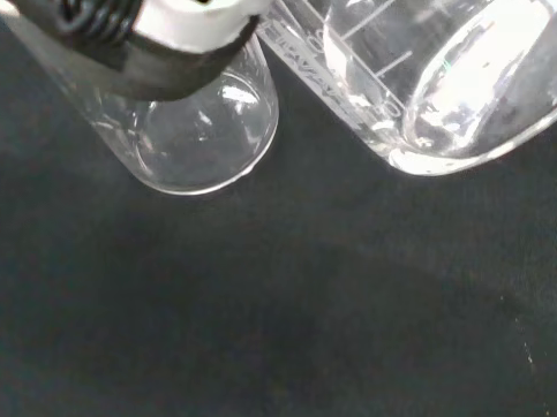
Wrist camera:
What's the depth of the spot at pixel x=138, y=328 in this frame, in centimeters? Tell me briefly.
Estimated at 23.8cm.

how far is it the spot at pixel x=115, y=126 to the spot at pixel x=266, y=250
Give it in centimeters. Tell me briefly.
Straight line: 6.6cm.

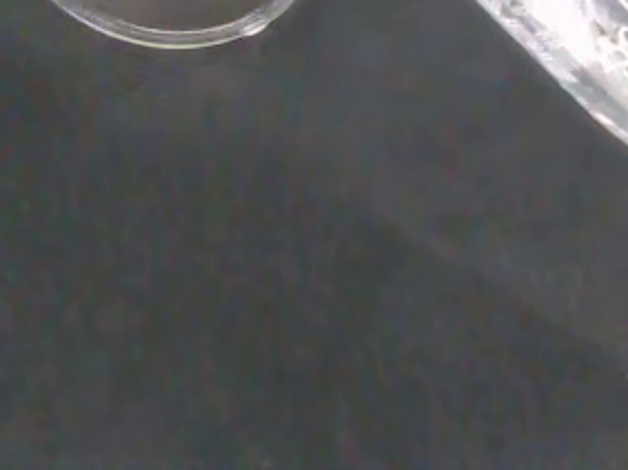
What's the depth of the spot at pixel x=214, y=273 in this frame, in centimeters? Tell me briefly.
Estimated at 25.6cm.

how far is it the spot at pixel x=214, y=273 to the spot at pixel x=191, y=311
Give it in centimeters. Tell me briefly.
Straight line: 0.8cm.

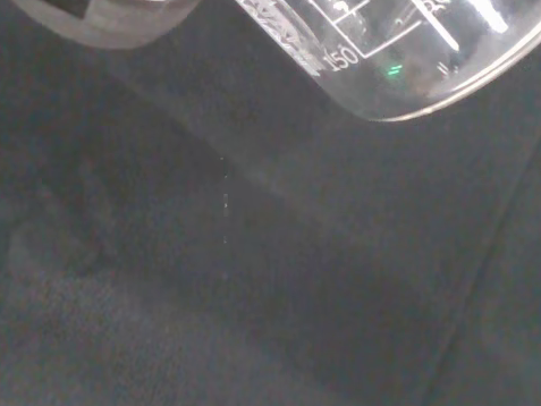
What's the depth of the spot at pixel x=22, y=167 in this frame, in centimeters? Tell me briefly.
Estimated at 25.5cm.

how far is it the spot at pixel x=119, y=253 to the spot at pixel x=22, y=167
Give it in centimeters. Tell me briefly.
Straight line: 5.1cm.

